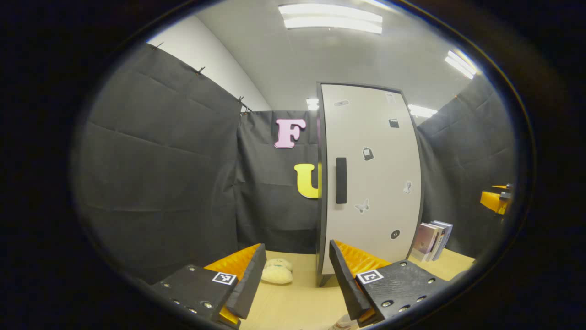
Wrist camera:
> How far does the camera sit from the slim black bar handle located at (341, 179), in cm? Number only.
47.1
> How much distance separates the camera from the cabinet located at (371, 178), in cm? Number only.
48.4
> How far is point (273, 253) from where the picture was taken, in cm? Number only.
90.6
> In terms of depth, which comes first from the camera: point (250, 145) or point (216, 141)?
point (216, 141)
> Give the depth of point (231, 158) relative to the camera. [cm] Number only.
125.7
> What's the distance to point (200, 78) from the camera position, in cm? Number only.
85.4
